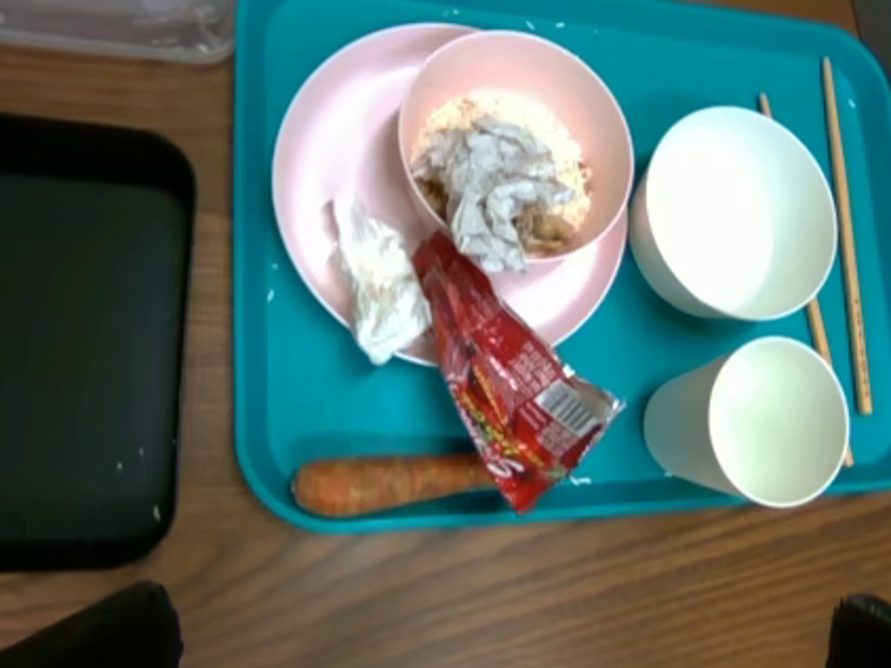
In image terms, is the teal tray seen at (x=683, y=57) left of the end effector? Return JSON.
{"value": false}
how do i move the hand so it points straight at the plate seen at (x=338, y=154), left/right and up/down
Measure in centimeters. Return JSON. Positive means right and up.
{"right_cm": -8.6, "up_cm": 2.1}
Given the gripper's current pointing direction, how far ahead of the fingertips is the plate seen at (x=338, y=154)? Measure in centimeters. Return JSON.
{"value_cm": 29.2}
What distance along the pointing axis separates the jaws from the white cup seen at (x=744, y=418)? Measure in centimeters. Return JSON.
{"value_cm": 21.6}
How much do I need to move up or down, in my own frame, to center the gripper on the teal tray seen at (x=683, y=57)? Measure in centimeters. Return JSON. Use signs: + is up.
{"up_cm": 6.5}
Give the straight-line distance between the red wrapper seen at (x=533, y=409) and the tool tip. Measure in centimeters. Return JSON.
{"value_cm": 21.9}
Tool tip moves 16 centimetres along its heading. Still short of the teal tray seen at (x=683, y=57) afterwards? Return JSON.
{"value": true}
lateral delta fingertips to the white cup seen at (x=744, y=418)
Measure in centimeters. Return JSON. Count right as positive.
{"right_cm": 11.4}
